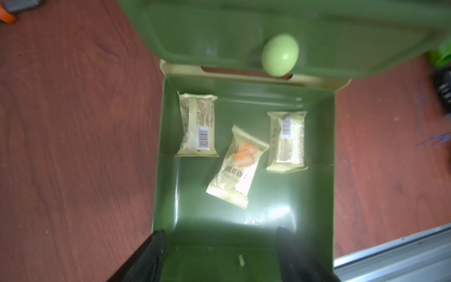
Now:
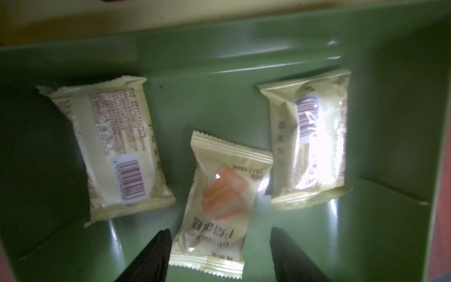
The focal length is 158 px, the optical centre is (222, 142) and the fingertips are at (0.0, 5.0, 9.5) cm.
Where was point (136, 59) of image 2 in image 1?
[214, 89]
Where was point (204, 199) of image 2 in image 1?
[235, 155]
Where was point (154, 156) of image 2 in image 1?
[214, 131]
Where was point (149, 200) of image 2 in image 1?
[208, 150]
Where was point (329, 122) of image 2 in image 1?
[295, 130]
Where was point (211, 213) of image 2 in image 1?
[237, 163]
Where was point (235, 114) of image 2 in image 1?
[253, 121]
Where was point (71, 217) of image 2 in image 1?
[169, 152]
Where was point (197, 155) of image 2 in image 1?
[234, 134]
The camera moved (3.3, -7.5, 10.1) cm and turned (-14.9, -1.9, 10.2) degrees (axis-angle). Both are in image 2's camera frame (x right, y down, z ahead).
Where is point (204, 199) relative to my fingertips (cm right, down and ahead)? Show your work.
In image 1: (235, 155)
Lens distortion: small
Without the rotation = (235, 155) rotated by (14.9, 1.9, -10.2) degrees = (239, 111)
Shift in y = 111 - 199 = -88 px
Pixels from centre = 111 - 142 = -31 px
Depth = (focal length · move down - pixels from centre · move ahead) / shift = (158 · (-7.5) - (-31) · 10.1) / (-88) = (-1185 - (-313.1)) / (-88) = -871.9 / (-88) = 9.9 cm
Right of the camera ≈ -1.1 cm
Down from the camera ≈ 3.3 cm
From the fingertips = (right, down, depth) - fingertips = (-1.1, 3.3, 9.9) - (0.0, 5.0, 9.5) = (-1.1, -1.7, 0.4) cm
If I closed now, would that point be between the fingertips? maybe
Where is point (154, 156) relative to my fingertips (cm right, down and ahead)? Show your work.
In image 1: (214, 131)
Lens distortion: small
Without the rotation = (214, 131) rotated by (14.9, 1.9, -10.2) degrees = (213, 89)
Shift in y = 89 - 156 = -67 px
Pixels from centre = 89 - 142 = -53 px
Depth = (focal length · move down - pixels from centre · move ahead) / shift = (158 · (-7.5) - (-53) · 10.1) / (-67) = (-1185 - (-535.3)) / (-67) = -649.7 / (-67) = 9.7 cm
Right of the camera = (x - centre x) · depth / focal length = (154 - 222) · 9.7 / 158 = -4.2 cm
Down from the camera = (y - centre y) · depth / focal length = (156 - 142) · 9.7 / 158 = 0.9 cm
From the fingertips = (right, down, depth) - fingertips = (-4.2, 0.9, 9.7) - (0.0, 5.0, 9.5) = (-4.2, -4.1, 0.2) cm
If I closed now, would that point be between the fingertips? no
